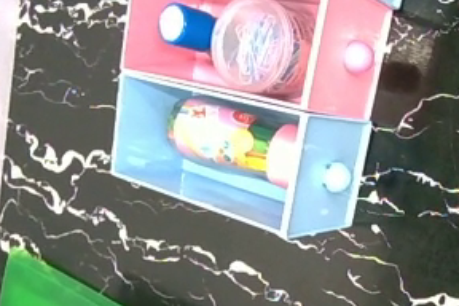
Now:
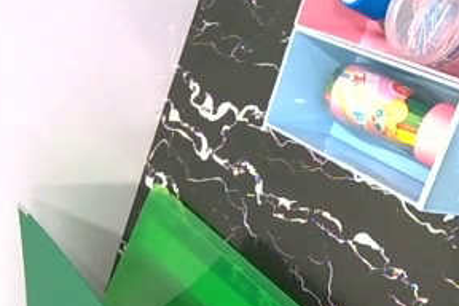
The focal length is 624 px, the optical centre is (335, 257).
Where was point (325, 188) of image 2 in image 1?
[191, 223]
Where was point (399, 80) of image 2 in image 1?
[238, 109]
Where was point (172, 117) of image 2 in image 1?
[15, 174]
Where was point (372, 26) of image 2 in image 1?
[201, 56]
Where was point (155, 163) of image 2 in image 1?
[7, 225]
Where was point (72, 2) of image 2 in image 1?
out of view
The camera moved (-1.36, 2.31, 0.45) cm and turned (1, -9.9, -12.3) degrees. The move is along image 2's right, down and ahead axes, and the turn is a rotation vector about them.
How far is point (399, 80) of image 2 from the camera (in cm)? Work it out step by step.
Same point in image 1: (238, 109)
Lens distortion: small
Corrected for the turn = (238, 109) rotated by (-1, 9.9, 12.3) degrees = (378, 116)
Parallax in y = 116 − 80 = 36 px
Pixels from centre = 116 − 257 = -141 px
Depth = (focal length × move down − pixels from centre × move ahead) / parallax = (624 × 2.31 − (-141) × 0.45) / 36 = (1441.44 − (-63.45)) / 36 = 1504.89 / 36 = 41.8 cm
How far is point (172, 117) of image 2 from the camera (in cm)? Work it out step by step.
Same point in image 1: (15, 174)
Lens distortion: small
Corrected for the turn = (15, 174) rotated by (-1, 9.9, 12.3) degrees = (163, 139)
Parallax in y = 139 − 117 = 22 px
Pixels from centre = 139 − 257 = -118 px
Depth = (focal length × move down − pixels from centre × move ahead) / parallax = (624 × 2.31 − (-118) × 0.45) / 22 = (1441.44 − (-53.1)) / 22 = 1494.54 / 22 = 67.9 cm
